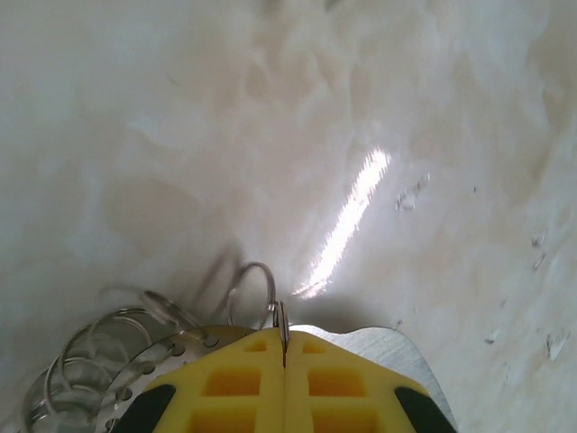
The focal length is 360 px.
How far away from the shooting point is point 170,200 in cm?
10.3

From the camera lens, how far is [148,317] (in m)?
0.106

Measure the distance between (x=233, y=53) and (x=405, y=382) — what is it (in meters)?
0.094

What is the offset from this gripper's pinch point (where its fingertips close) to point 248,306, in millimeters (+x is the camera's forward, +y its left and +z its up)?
(22, 12, 6)

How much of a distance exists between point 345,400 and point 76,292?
0.260ft

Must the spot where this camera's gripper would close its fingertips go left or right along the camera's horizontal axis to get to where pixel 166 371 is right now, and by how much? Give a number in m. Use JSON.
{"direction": "left", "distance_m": 0.032}

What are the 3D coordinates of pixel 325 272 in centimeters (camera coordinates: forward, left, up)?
(12.3, -1.5, -1.8)

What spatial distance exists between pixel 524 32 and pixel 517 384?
0.498ft

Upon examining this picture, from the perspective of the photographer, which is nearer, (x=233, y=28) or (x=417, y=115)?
(x=233, y=28)

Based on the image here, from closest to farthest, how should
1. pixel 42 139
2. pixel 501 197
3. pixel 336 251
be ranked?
1. pixel 42 139
2. pixel 336 251
3. pixel 501 197

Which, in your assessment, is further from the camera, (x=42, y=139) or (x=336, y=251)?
(x=336, y=251)

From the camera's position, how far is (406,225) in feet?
0.427

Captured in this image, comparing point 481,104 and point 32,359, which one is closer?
point 32,359

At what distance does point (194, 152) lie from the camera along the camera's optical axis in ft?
0.338

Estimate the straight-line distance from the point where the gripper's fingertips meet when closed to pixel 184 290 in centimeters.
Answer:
3.6

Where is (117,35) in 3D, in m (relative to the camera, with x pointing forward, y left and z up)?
(0.092, 0.043, 0.048)

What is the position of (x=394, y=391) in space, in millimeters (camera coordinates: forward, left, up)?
(62, -20, -31)

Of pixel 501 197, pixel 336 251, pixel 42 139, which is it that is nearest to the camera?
pixel 42 139

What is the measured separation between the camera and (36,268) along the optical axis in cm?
9.5

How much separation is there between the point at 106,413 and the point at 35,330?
30 millimetres

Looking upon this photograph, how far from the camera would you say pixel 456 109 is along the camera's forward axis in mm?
130

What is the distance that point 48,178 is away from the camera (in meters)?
0.092

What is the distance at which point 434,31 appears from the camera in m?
0.122

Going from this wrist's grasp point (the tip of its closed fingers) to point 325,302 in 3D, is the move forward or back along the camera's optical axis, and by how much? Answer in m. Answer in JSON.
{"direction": "forward", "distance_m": 0.031}

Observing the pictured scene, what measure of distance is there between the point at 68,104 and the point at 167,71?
2.7 centimetres

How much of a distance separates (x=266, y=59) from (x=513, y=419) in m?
0.192

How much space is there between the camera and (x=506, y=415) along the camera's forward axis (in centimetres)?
16.4
